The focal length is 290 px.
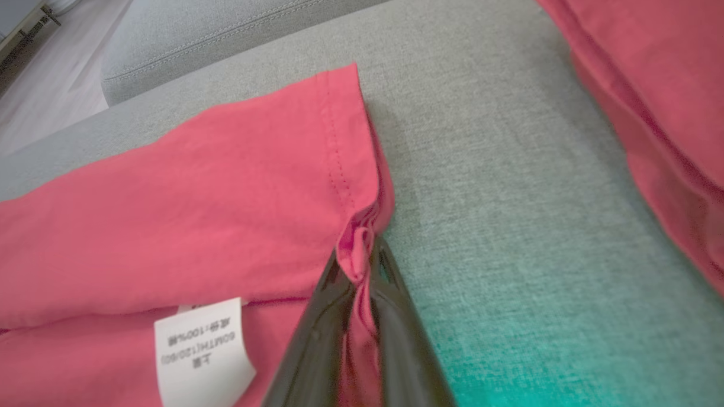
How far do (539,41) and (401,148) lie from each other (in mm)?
88

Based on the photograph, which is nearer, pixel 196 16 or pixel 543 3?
pixel 543 3

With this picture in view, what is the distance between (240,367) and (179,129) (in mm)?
117

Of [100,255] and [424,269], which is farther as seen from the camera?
[100,255]

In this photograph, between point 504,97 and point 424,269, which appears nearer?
point 424,269

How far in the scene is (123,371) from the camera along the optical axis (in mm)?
93

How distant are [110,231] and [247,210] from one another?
7.0 centimetres

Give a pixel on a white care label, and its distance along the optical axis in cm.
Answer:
(203, 351), 7.8 cm

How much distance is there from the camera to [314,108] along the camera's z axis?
0.123m

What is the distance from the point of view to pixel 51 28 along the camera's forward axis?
2.071 meters

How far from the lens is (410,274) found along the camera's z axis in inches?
3.68

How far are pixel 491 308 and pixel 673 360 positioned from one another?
0.045 meters

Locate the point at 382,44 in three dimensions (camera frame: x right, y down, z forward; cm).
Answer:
(1.2, -9.3, 17.5)

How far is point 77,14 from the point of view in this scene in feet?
6.698

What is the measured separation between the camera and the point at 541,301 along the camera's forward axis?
8.2 cm

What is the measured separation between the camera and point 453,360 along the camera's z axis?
0.258 ft

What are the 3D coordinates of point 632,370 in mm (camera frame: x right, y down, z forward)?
(69, 42, 69)

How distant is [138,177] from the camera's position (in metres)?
0.133

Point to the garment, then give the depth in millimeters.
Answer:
(215, 182), 122 millimeters
